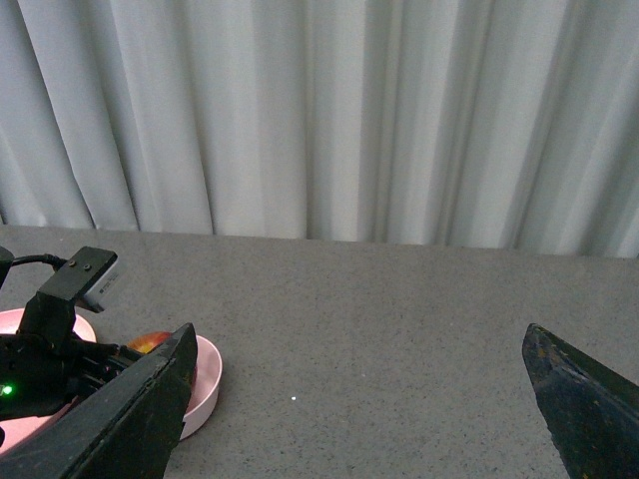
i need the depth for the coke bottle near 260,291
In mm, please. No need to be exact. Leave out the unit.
No coke bottle in this image
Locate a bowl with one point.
206,378
